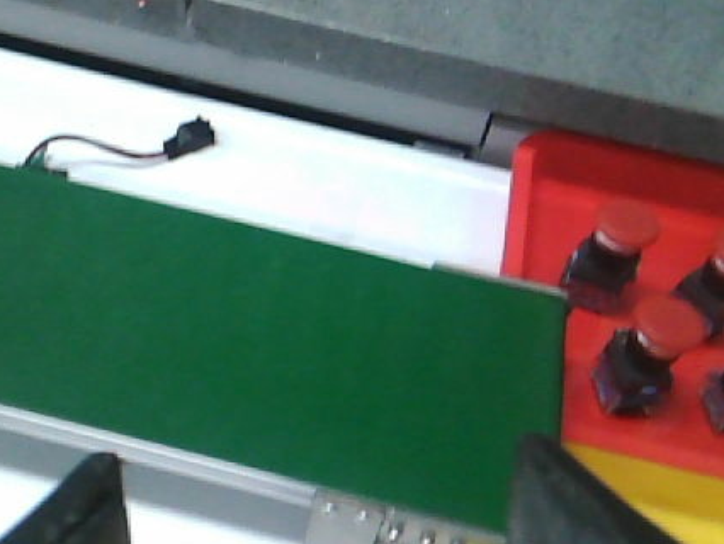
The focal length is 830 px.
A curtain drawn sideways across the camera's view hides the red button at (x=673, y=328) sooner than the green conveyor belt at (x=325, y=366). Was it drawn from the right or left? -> right
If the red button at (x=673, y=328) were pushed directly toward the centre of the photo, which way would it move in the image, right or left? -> left
